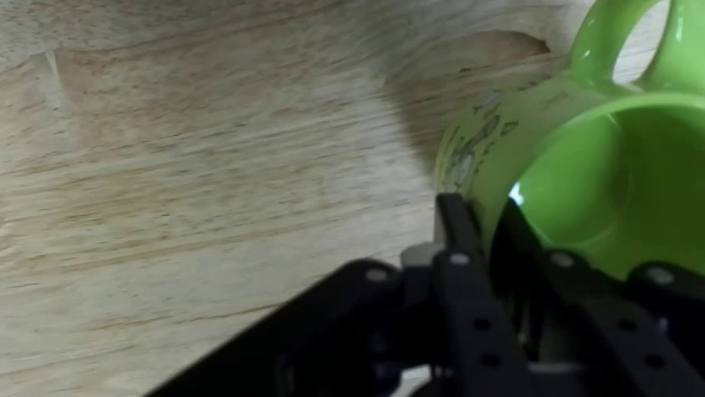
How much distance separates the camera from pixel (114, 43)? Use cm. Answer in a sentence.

The camera is separated from pixel (114, 43) by 27.5 cm.

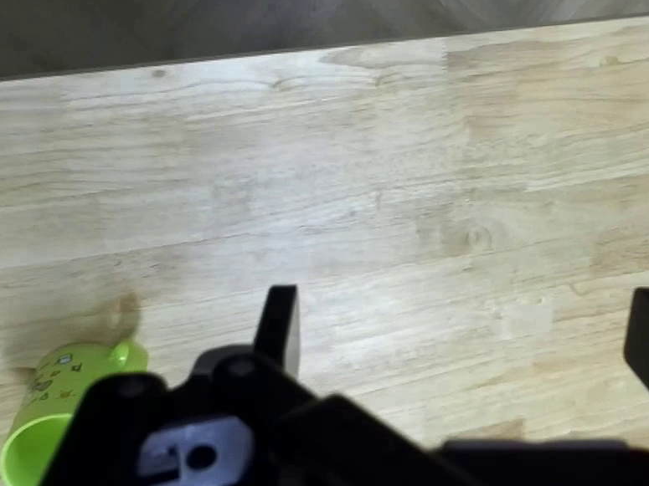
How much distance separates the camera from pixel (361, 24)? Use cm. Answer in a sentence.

The camera is separated from pixel (361, 24) by 114.2 cm.

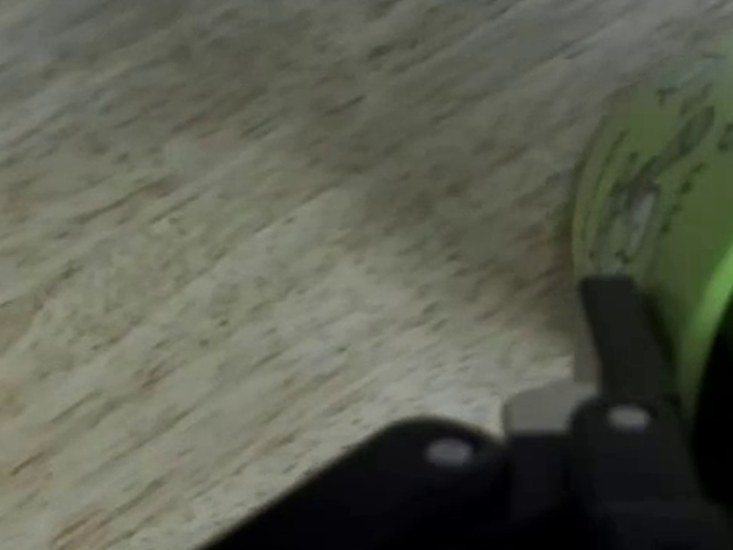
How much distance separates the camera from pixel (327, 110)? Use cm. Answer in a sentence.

The camera is separated from pixel (327, 110) by 24.6 cm.

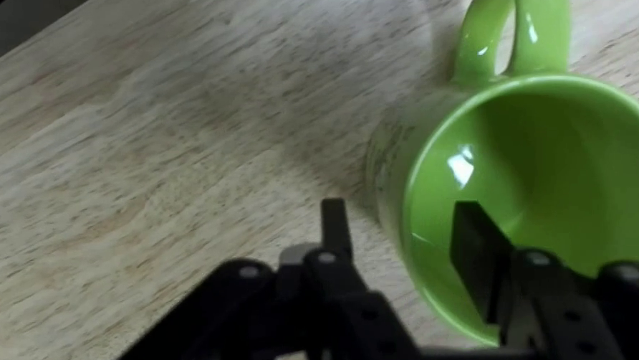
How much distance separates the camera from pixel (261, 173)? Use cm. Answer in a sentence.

The camera is separated from pixel (261, 173) by 25.0 cm.

